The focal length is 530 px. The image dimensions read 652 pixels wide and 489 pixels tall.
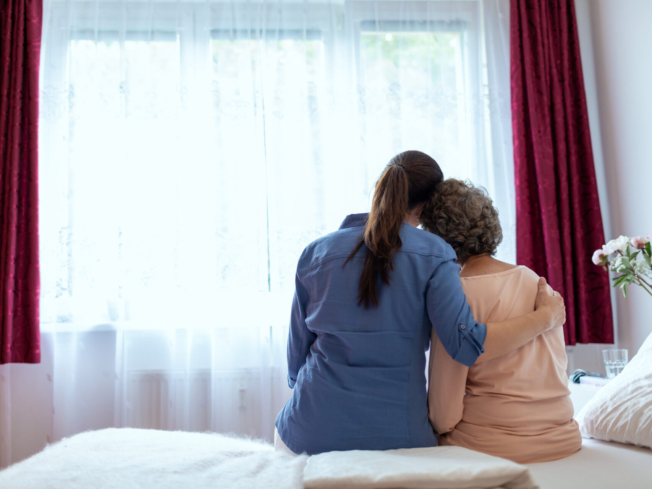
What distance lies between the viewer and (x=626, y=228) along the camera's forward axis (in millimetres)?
2634

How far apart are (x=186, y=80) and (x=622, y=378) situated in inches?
89.0

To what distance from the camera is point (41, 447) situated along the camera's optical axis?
245 cm

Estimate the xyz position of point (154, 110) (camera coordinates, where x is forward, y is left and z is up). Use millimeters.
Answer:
(2620, 860, 669)

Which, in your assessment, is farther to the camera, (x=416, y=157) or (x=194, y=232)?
(x=194, y=232)

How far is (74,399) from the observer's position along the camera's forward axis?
2492 millimetres

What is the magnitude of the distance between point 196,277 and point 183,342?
318 millimetres

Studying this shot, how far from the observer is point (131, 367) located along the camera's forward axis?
252 cm

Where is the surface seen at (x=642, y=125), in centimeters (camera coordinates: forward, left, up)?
(244, -145, 55)

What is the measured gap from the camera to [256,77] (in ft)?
8.72

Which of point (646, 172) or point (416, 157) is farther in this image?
point (646, 172)

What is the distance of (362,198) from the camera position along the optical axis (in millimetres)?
2657

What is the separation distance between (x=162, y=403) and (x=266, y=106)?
1.54 meters

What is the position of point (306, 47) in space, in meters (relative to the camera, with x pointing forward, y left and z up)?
(2.70, 0.10, 1.01)

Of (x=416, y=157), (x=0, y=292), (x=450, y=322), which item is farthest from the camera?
(x=0, y=292)

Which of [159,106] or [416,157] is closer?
[416,157]

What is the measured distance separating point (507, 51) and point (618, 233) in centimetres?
111

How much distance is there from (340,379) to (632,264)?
146 centimetres

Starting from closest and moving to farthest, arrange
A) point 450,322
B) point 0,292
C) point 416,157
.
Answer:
point 450,322 → point 416,157 → point 0,292

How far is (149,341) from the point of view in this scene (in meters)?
2.54

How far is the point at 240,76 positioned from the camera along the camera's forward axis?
8.71ft

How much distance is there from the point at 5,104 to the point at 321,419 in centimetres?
228

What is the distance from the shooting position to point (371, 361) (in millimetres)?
1182
